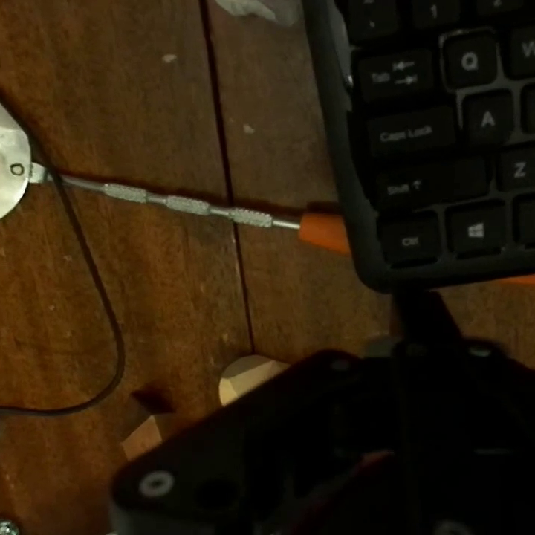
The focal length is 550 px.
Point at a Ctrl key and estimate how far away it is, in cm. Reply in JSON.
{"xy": [408, 235], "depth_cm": 20.0}
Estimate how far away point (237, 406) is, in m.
0.105
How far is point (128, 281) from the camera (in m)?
0.252
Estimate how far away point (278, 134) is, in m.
0.219
